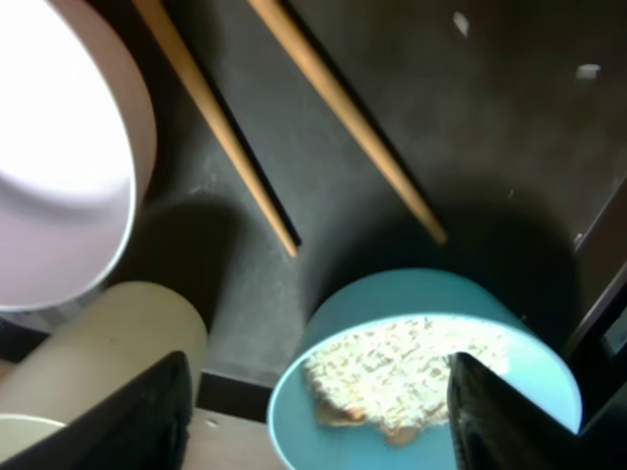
1. Let me know the depth of the spot at pixel x=229, y=439. Round it. Reply in plain English.
Close to 25 cm.
2. Of the two, the spot at pixel x=182, y=114 and the spot at pixel x=76, y=406, which one is farther back? Reply in plain English.
It's the spot at pixel x=182, y=114.
3. Is the distance from the camera to the spot at pixel x=141, y=54 greater than the distance to the spot at pixel x=562, y=281?
no
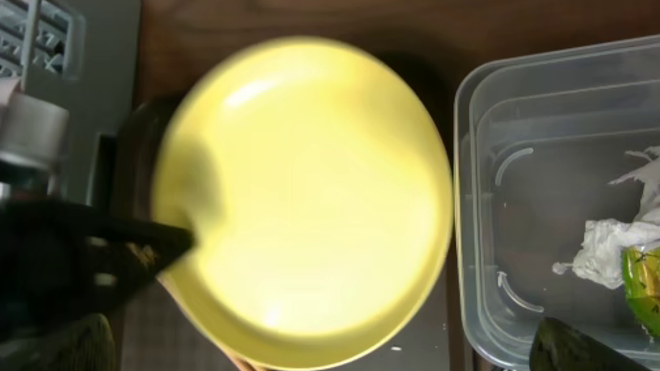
4. Let me know the depth of the spot at pixel x=655, y=233. Round it. Reply in plain English.
Close to 22 cm.
5. Of the two, the spot at pixel x=610, y=109 and the spot at pixel x=166, y=25, which one is farther back? Reply in plain English.
It's the spot at pixel x=166, y=25.
6. Is the distance from the camera to the spot at pixel x=204, y=284 greater than the distance to the spot at pixel x=460, y=93?
yes
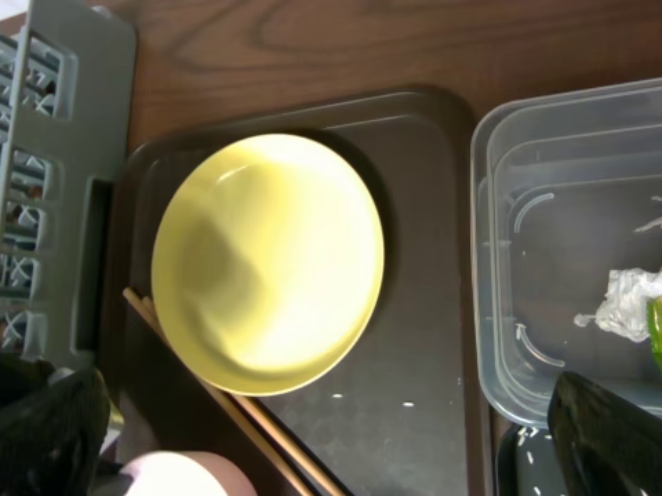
7. Let me know the depth of the spot at pixel x=648, y=179. Round it. Reply in plain English.
Close to 25 cm.
8. Is the distance from the camera to the spot at pixel x=155, y=394 greater than the distance to the spot at pixel x=421, y=409?
yes
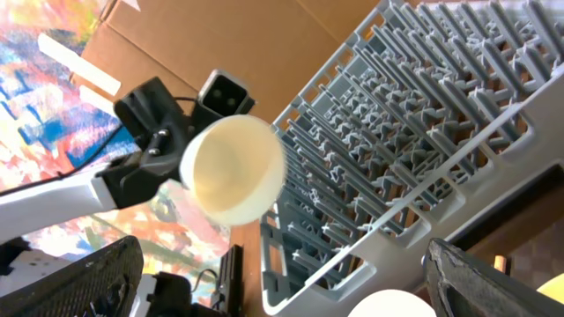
9. Let me know the depth of the spot at pixel x=291, y=111. Round it. Reply in plain English.
Close to 70 cm.
10. Is the distance from the camera to the spot at pixel x=258, y=298 greater than the distance to the spot at pixel x=79, y=223?
no
